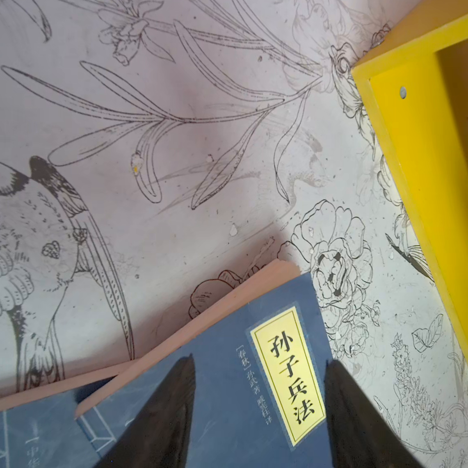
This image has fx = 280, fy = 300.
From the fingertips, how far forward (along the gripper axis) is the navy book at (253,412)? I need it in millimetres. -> 35 millimetres
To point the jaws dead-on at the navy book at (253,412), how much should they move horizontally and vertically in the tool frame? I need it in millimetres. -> left: 1 millimetre, then down: 79 millimetres
